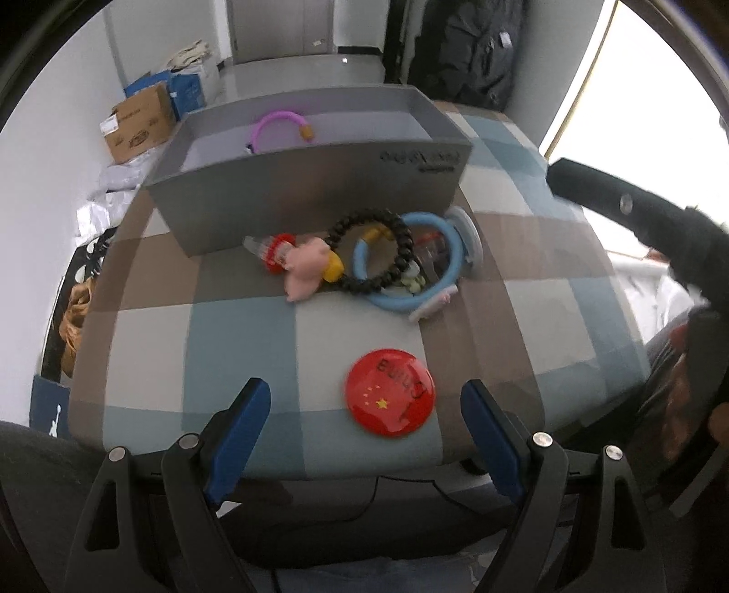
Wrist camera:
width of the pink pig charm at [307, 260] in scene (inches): 0.8
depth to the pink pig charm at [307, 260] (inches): 5.0
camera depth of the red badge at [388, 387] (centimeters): 12.2
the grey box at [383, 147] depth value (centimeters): 12.2
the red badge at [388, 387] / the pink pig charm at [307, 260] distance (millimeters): 69
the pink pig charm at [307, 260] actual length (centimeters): 2.8
